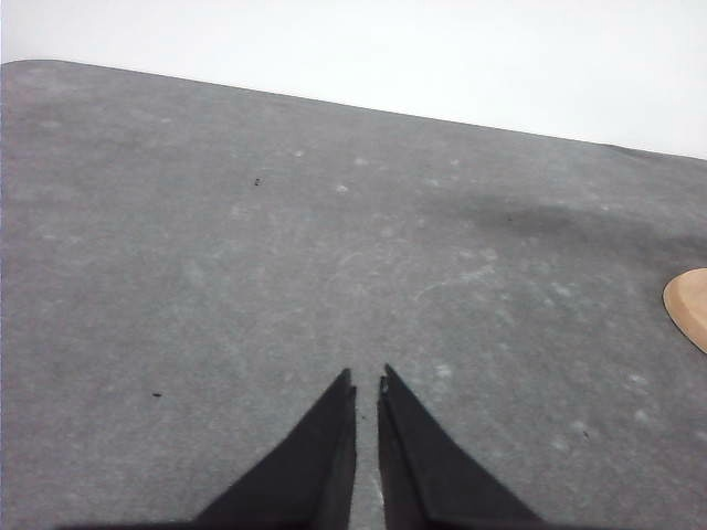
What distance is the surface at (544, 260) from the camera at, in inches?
about 16.6in

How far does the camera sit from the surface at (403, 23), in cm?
about 64.3cm

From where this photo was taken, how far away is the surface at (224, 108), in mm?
about 603mm

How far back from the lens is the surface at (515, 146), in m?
about 0.667m

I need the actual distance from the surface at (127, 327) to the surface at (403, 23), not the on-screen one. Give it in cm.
about 53.0cm

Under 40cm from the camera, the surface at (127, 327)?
yes

